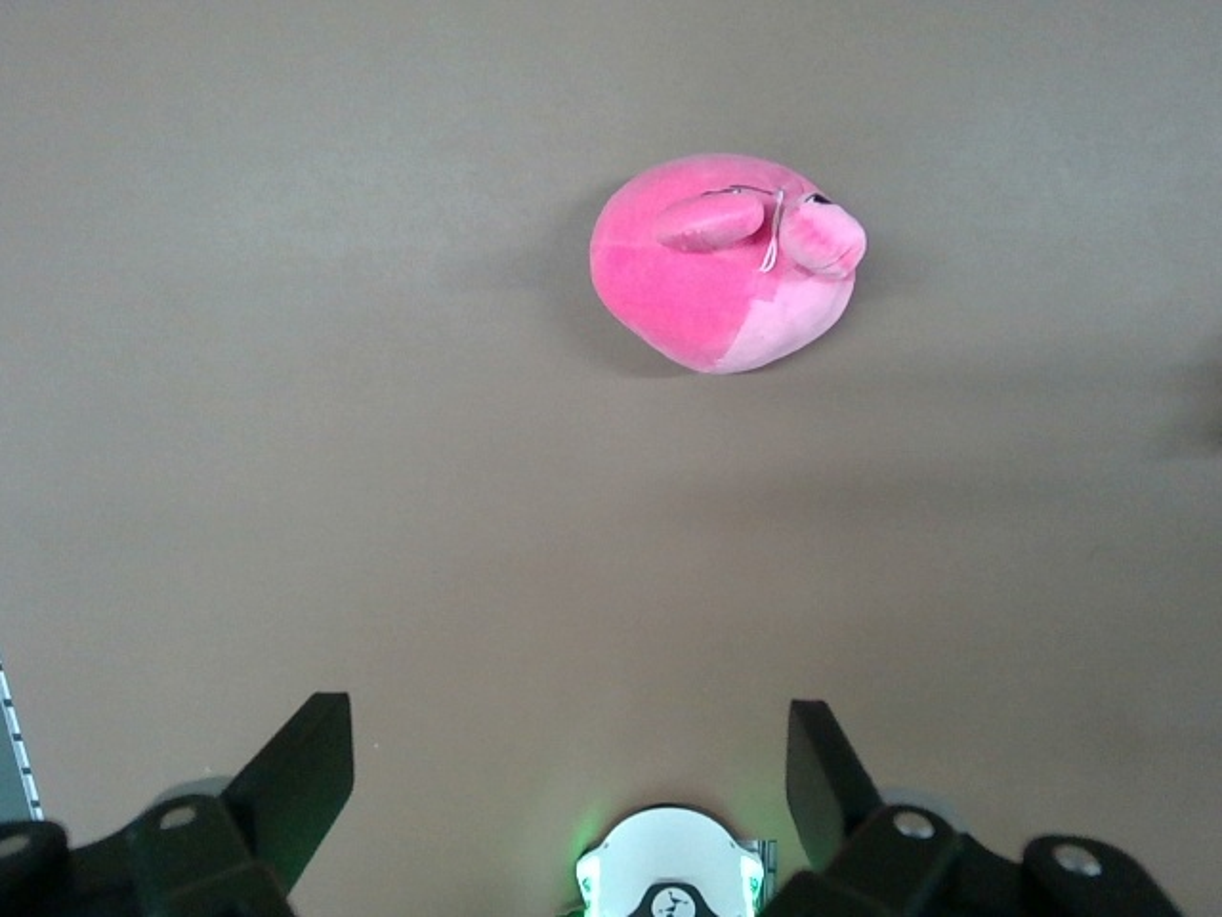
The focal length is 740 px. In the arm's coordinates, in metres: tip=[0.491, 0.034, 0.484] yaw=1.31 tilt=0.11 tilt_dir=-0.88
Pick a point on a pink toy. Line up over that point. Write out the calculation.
Pink toy: at (722, 256)
Spot straight below the gripper: (639, 442)
Error right in the image ≈ 0.064 m
Error up in the image ≈ 0.144 m
Image right, in the arm's axes = (cos(yaw), sin(yaw)) = (cos(1.31), sin(1.31)) = (0.258, 0.966)
Image up, in the arm's axes = (-sin(yaw), cos(yaw)) = (-0.966, 0.258)
Move = error right × image right + error up × image up = 0.064 × (0.258, 0.966) + 0.144 × (-0.966, 0.258) = (-0.123, 0.099) m
Target = tip + move = (0.491, 0.034) + (-0.123, 0.099) = (0.368, 0.133) m
Distance to move = √((-0.123)² + 0.099²) = 0.158 m
Lined up already (within 0.02 m)? 0.158 ≥ 0.02, so no
